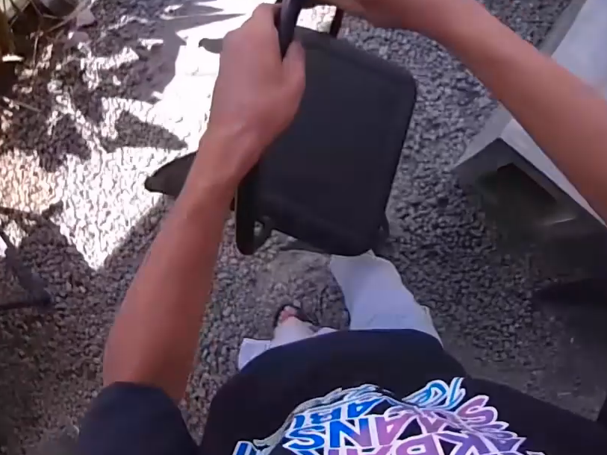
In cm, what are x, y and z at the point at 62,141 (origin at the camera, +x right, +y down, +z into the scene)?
(-85.6, -26.3, 144.9)

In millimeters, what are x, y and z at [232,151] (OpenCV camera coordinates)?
(-50, -52, 317)

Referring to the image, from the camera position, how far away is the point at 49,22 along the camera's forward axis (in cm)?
147.3

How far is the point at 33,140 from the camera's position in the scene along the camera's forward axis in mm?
1460

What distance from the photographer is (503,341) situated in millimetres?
1397

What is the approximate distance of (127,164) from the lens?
1461mm

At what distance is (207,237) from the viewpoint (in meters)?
0.332

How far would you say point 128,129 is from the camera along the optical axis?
1.464 m

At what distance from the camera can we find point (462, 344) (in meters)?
1.408

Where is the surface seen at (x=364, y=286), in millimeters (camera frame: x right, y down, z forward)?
(120, 121, 919)

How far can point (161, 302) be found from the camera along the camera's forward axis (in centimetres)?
33.9

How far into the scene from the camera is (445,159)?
1.403 metres
